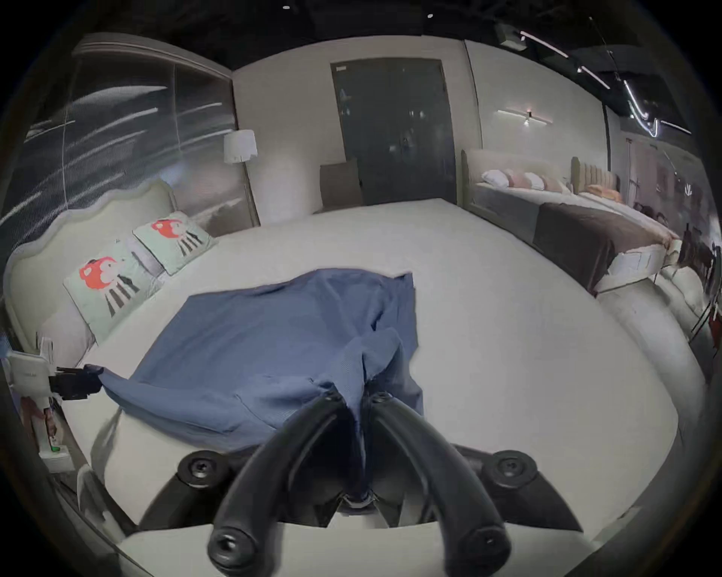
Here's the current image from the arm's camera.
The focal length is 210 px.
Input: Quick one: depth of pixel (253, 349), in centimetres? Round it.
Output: 31 cm
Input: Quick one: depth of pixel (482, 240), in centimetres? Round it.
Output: 58 cm
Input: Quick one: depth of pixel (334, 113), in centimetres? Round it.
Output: 206 cm
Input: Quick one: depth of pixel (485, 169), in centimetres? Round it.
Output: 216 cm
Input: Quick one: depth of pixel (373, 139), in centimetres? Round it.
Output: 226 cm
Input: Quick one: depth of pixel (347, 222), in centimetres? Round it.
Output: 94 cm
